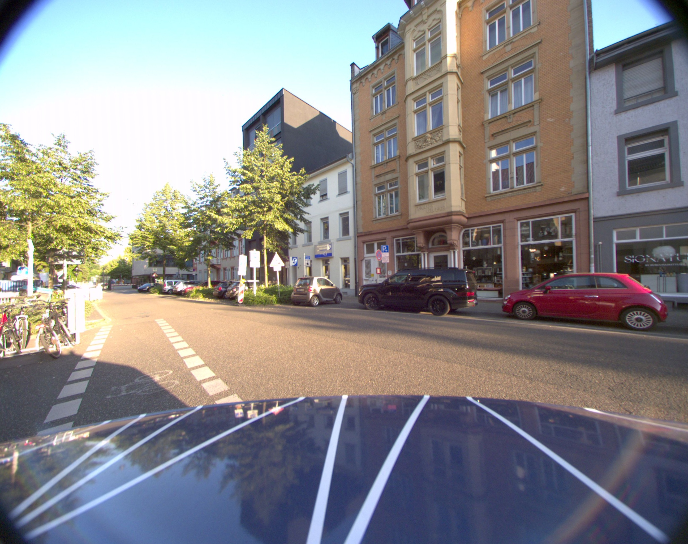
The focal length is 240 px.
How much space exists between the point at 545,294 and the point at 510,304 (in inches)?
37.5

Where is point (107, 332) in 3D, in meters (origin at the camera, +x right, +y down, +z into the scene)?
(-7.81, 1.90, 7.92)

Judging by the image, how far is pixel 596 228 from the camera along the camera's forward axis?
9.43m

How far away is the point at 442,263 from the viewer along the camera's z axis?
18551 mm

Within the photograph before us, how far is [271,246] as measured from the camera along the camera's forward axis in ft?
56.0

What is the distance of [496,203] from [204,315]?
14.6 metres

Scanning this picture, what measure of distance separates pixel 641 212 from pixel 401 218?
379 inches

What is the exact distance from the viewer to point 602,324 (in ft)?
21.3

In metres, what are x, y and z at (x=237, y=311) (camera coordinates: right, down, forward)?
(-5.38, 1.82, 12.00)

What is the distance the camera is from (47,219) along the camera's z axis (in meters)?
8.08

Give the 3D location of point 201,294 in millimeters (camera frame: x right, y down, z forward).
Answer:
(-12289, 1669, 20703)

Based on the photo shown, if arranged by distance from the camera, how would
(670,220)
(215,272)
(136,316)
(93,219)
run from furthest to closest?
(215,272) > (93,219) > (136,316) > (670,220)

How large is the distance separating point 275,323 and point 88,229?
736cm

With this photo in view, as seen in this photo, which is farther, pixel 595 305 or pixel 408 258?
pixel 408 258

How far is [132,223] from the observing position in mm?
29525

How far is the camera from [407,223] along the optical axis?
13.4 metres

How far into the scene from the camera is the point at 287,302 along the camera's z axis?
46.1 ft

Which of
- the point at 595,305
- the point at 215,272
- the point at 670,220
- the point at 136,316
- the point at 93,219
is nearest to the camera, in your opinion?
the point at 595,305

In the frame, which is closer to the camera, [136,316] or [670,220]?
[670,220]

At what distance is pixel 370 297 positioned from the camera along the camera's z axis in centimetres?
1027

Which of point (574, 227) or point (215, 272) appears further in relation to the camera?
point (215, 272)

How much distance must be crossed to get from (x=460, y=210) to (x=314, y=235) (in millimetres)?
12105

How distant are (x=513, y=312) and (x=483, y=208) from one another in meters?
6.24
